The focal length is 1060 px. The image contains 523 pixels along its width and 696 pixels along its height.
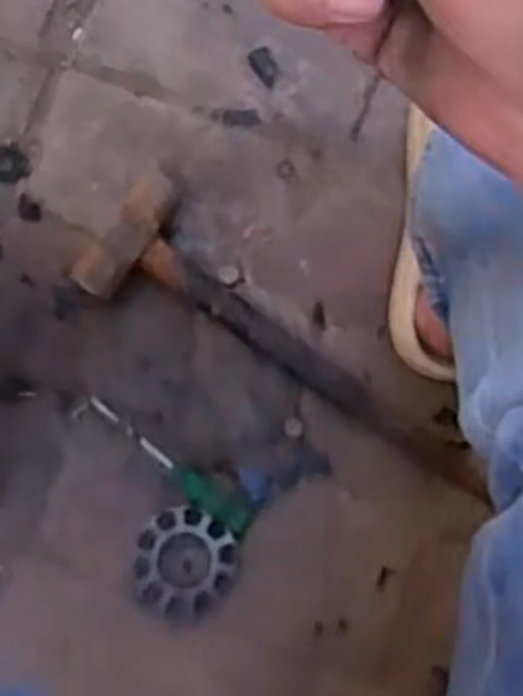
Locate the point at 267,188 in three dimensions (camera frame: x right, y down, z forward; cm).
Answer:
(0.4, -12.3, 81.3)

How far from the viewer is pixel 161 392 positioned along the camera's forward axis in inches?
31.56

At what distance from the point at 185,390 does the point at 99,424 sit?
0.223 ft

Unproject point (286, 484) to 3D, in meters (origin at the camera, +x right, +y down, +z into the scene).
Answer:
(0.018, 0.100, 0.812)

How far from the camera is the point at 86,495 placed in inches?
31.48

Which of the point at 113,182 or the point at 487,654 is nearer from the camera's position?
the point at 487,654

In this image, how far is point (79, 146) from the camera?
0.795 meters

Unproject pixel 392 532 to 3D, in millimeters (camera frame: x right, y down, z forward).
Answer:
(96, 134, 811)

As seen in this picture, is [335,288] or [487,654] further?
[335,288]

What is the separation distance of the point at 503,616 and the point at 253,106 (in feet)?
1.569

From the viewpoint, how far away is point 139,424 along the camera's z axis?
80.1 centimetres

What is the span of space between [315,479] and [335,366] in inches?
3.43

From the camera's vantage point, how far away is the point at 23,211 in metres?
0.793

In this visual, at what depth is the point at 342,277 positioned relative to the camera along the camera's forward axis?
813 mm

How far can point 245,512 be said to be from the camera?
792 mm

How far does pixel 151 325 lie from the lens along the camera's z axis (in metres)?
0.797

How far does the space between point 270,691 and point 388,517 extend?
15.2 cm

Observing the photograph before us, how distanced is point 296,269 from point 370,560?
22.2cm

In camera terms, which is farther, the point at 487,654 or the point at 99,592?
the point at 99,592

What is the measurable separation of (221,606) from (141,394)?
16.5 cm

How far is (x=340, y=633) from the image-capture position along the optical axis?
2.655 ft
